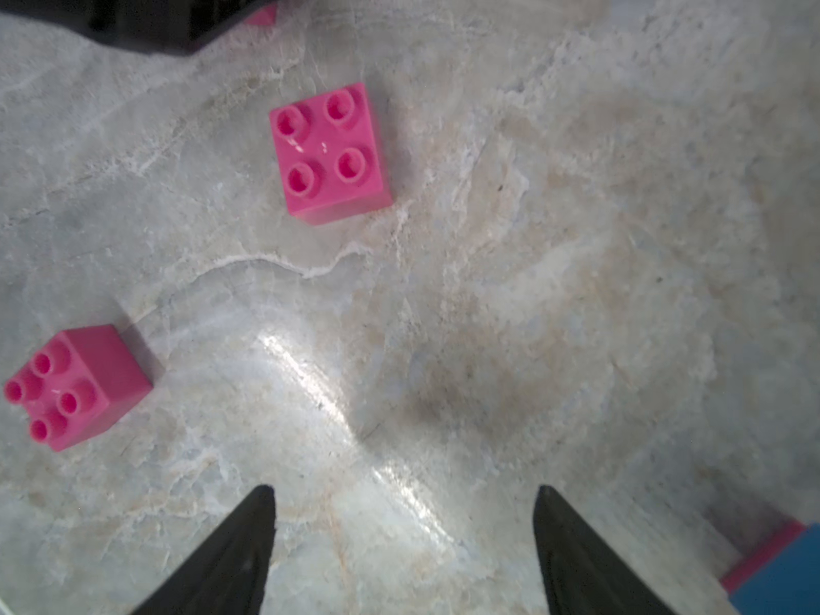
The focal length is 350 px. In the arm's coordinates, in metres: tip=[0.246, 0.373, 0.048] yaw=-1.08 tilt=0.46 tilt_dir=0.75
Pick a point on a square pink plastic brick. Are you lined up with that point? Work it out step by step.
Square pink plastic brick: pixel (326, 133)
Where the gripper would land: (424, 452)
Error right in the picture ≈ -0.029 m
Error up in the picture ≈ 0.101 m
Picture right, in the arm's axes = (cos(yaw), sin(yaw)) = (cos(-1.08), sin(-1.08)) = (0.471, -0.882)
Picture up, in the arm's axes = (-sin(yaw), cos(yaw)) = (0.882, 0.471)
Move = error right × picture right + error up × picture up = -0.029 × (0.471, -0.882) + 0.101 × (0.882, 0.471) = (0.075, 0.073) m
New position = tip + move = (0.246, 0.373) + (0.075, 0.073) = (0.321, 0.446) m
Distance to move = √(0.075² + 0.073²) = 0.105 m
Lined up (within 0.02 m)? 0.105 ≥ 0.02, so no
